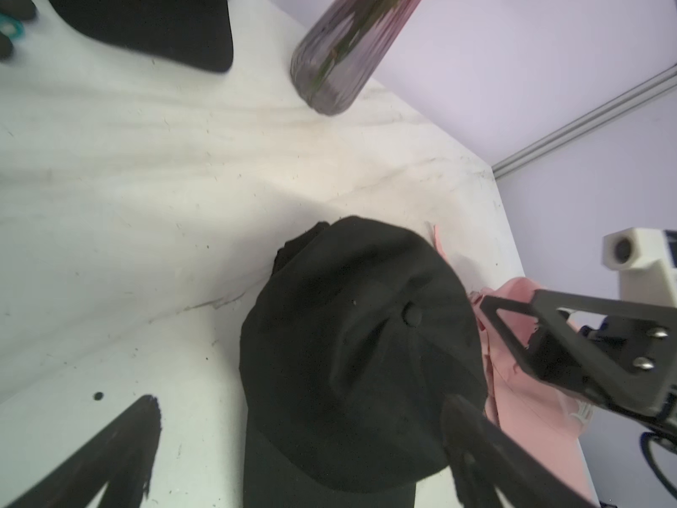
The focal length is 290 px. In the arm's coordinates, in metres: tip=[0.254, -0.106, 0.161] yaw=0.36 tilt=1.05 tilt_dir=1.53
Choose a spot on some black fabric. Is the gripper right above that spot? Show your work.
Black fabric: at (182, 30)
Where the gripper would land: (189, 406)
Offset right in the image ≈ -0.070 m
Offset up in the image ≈ 0.329 m
Image right, in the arm's axes = (cos(yaw), sin(yaw)) = (cos(0.36), sin(0.36)) = (0.936, 0.352)
Image up, in the arm's axes = (-sin(yaw), cos(yaw)) = (-0.352, 0.936)
Move = offset right × image right + offset up × image up = -0.070 × (0.936, 0.352) + 0.329 × (-0.352, 0.936) = (-0.181, 0.283) m
Target = tip + move = (0.254, -0.106) + (-0.181, 0.283) = (0.073, 0.177) m
Distance to move = √((-0.181)² + 0.283²) = 0.336 m
Lined up (within 0.02 m)? 0.336 ≥ 0.02, so no
